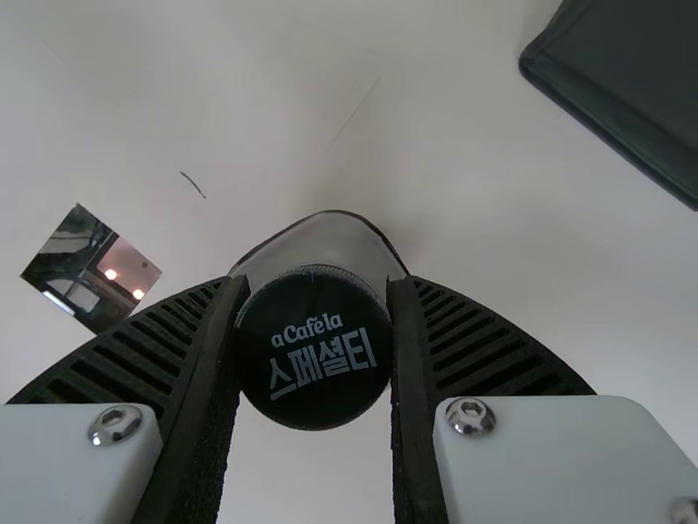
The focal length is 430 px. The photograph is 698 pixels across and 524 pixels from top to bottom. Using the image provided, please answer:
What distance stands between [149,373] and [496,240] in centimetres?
23.5

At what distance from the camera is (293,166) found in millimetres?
270

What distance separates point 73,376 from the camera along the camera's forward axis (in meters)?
0.077

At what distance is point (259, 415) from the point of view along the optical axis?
0.902ft

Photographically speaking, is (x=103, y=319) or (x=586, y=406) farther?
(x=103, y=319)

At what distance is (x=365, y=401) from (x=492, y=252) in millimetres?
196

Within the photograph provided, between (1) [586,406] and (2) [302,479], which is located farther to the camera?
(2) [302,479]

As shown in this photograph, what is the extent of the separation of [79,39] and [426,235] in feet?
0.828

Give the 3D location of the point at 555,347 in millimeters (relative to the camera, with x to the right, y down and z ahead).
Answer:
(133, 55, 274)

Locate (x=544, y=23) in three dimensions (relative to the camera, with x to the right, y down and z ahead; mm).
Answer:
(123, -150, 268)

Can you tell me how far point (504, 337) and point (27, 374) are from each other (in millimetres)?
313

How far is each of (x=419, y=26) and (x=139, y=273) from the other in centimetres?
23.7

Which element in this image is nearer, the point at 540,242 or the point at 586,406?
the point at 586,406

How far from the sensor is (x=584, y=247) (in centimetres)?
27.3

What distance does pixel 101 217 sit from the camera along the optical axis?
0.892 feet

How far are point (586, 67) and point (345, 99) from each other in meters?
0.139

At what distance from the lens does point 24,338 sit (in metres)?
0.275

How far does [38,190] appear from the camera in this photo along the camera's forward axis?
27.1cm

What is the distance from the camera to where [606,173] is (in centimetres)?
27.1

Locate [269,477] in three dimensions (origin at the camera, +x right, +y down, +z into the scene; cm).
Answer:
(-5.2, 13.9, 27.5)

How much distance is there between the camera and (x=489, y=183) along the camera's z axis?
271mm
